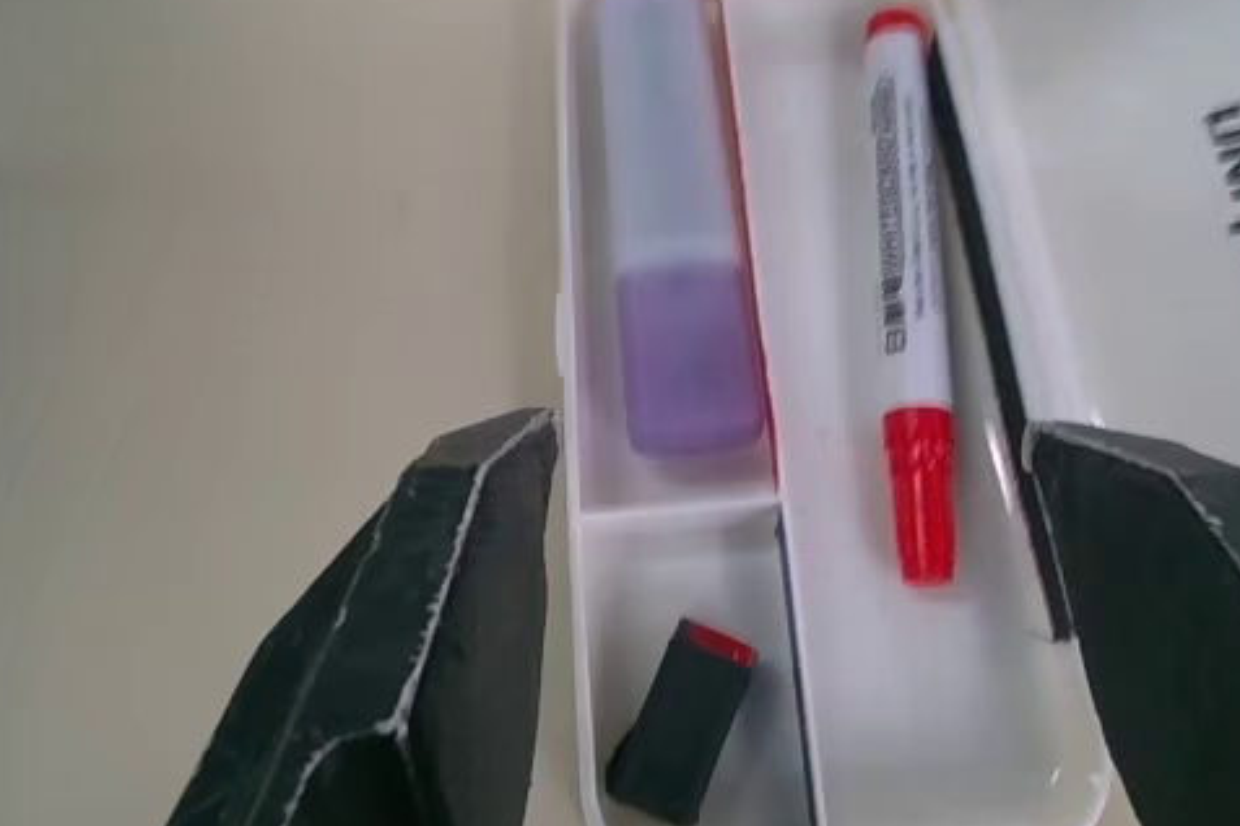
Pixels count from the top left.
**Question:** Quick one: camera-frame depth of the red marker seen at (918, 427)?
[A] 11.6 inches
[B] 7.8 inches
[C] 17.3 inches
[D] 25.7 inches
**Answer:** B

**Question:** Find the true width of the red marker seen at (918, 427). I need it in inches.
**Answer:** 0.5 inches

